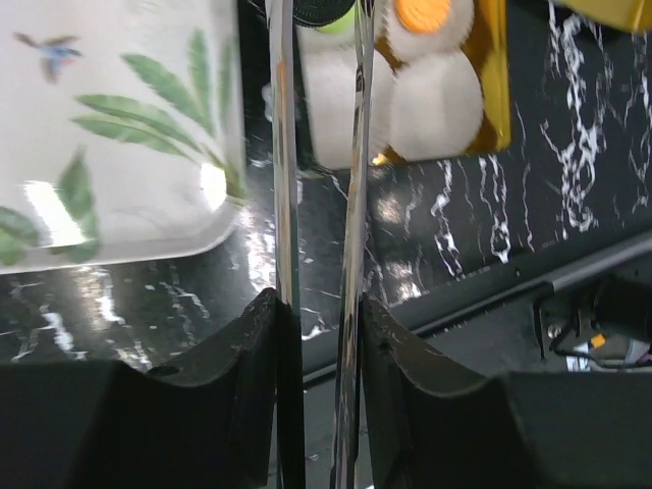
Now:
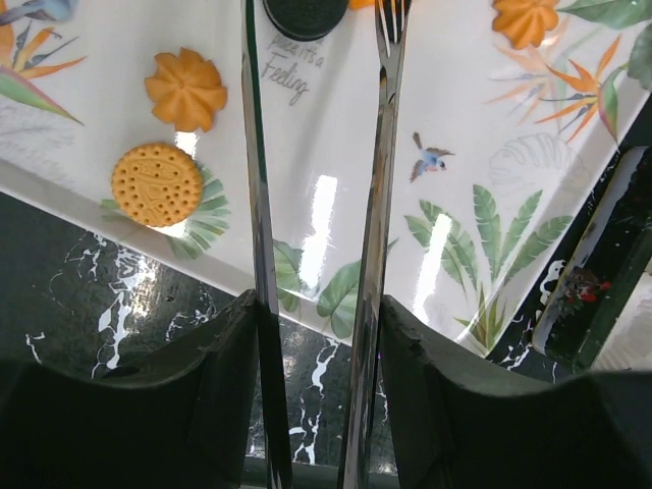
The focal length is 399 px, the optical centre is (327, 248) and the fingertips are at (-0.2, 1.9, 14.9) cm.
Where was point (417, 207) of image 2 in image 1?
[77, 105]
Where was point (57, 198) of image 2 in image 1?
out of view
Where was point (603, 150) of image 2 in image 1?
out of view
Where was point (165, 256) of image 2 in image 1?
out of view
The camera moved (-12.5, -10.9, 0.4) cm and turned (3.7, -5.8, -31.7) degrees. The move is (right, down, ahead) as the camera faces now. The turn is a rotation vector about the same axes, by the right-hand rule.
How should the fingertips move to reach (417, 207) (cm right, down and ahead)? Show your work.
In image 1: (77, 105)
Lens distortion: small
Without the rotation = (77, 105) rotated by (-3.7, 5.8, 31.7) degrees = (230, 47)
Parallax in x = 230 - 417 = -187 px
Pixels from centre = 230 - 327 = -97 px
Depth = (focal length × move right - pixels from centre × move ahead) / parallax = (399 × (-12.5) - (-97) × 0.4) / (-187) = (-4987.5 - (-38.8)) / (-187) = -4948.7 / (-187) = 26.5 cm
Right of the camera = (x - centre x) × depth / focal length = (417 - 327) × 26.5 / 399 = 6.0 cm
Down from the camera = (y - centre y) × depth / focal length = (207 - 248) × 26.5 / 399 = -2.7 cm
Offset = (right, down, depth) - fingertips = (6.0, -2.7, 26.5) - (-0.2, 1.9, 14.9) = (6.2, -4.6, 11.6) cm
Is that point where the fingertips would close? no
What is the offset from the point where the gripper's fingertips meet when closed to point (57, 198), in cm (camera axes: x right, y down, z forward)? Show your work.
In image 1: out of view, so can't triangulate
Depth ≈ 21.8 cm
Right of the camera ≈ -15.0 cm
Down from the camera ≈ -2.8 cm
Offset = (right, down, depth) - fingertips = (-15.0, -2.8, 21.8) - (-0.2, 1.9, 14.9) = (-14.8, -4.7, 6.9) cm
Is that point where the fingertips would close? no
